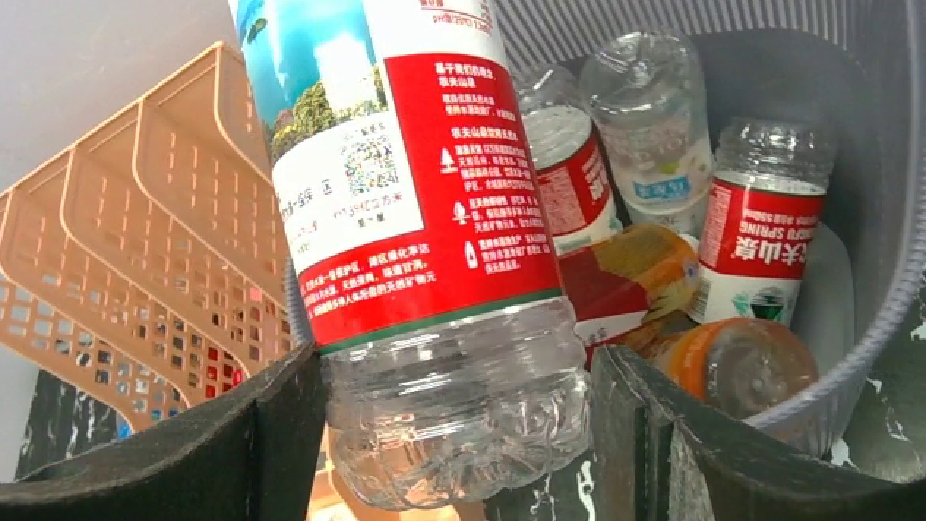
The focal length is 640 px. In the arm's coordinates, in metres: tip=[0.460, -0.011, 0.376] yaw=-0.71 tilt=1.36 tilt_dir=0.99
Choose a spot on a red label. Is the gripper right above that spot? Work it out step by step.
Red label: at (761, 224)
Where the gripper would land: (461, 356)
Error right in the image ≈ 0.058 m
Error up in the image ≈ 0.134 m
Image right, in the arm's axes = (cos(yaw), sin(yaw)) = (cos(-0.71), sin(-0.71)) = (0.758, -0.652)
Image up, in the arm's axes = (-sin(yaw), cos(yaw)) = (0.652, 0.758)
Move = error right × image right + error up × image up = 0.058 × (0.758, -0.652) + 0.134 × (0.652, 0.758) = (0.131, 0.064) m
Goal = tip + move = (0.460, -0.011) + (0.131, 0.064) = (0.591, 0.053) m
Length of the move = √(0.131² + 0.064²) = 0.146 m
Lined up (within 0.02 m)? 0.146 ≥ 0.02, so no
